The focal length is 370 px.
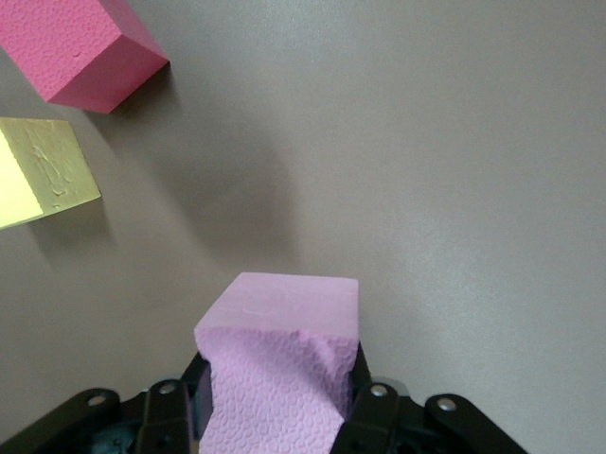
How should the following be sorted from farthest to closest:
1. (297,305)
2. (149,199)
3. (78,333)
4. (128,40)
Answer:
(78,333), (149,199), (128,40), (297,305)

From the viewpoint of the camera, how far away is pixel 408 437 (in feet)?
0.344

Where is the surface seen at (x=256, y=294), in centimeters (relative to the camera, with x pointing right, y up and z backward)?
(-2.1, -2.7, -15.8)

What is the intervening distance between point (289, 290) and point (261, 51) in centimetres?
17.4

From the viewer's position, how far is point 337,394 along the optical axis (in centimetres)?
12.6

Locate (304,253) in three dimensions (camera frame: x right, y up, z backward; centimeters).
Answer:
(-0.1, -1.7, -28.2)

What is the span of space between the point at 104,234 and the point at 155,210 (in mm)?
47

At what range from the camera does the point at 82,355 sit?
1.019 feet

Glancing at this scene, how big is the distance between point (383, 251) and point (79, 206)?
0.237 m

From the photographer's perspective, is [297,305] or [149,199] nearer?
[297,305]

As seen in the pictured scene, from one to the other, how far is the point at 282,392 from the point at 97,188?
0.747ft

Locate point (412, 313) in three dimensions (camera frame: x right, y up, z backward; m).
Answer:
(0.084, -0.065, -0.290)

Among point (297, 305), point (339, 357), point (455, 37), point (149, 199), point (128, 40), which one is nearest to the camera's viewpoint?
point (339, 357)

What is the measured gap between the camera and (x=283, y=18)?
0.801 feet

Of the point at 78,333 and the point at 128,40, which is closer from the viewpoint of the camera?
the point at 128,40

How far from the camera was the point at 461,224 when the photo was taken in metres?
0.272

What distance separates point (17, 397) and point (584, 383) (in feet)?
1.594

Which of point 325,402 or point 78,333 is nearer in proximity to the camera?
point 325,402

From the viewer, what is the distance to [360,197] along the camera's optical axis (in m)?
0.270

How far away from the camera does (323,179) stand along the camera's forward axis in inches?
10.55

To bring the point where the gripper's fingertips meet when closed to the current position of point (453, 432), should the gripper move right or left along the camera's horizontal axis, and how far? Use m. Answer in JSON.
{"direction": "right", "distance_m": 0.049}

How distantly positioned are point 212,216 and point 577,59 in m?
0.274

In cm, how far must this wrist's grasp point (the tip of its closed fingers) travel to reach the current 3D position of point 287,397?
3.7

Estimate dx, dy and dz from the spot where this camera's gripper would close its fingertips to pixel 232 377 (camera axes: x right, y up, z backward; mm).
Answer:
(-16, 10, 35)

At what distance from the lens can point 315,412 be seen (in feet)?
0.418

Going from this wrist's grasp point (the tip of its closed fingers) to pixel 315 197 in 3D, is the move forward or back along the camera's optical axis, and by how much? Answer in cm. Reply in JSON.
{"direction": "forward", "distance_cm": 10.7}

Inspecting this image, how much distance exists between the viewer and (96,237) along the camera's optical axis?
286 mm
